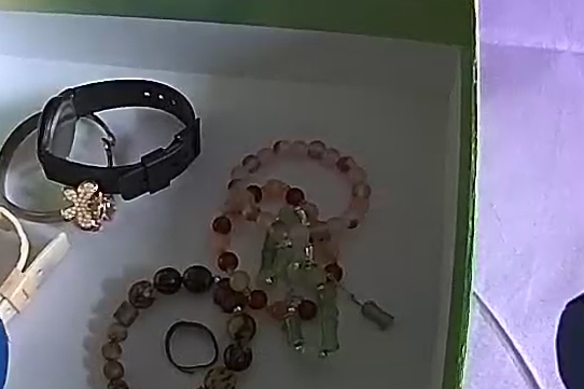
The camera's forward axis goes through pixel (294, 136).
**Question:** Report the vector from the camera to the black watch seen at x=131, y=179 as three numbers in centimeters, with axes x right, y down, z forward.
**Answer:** (-6.4, 2.7, 27.0)

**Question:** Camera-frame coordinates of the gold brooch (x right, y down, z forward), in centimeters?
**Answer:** (-8.3, 4.0, 26.9)

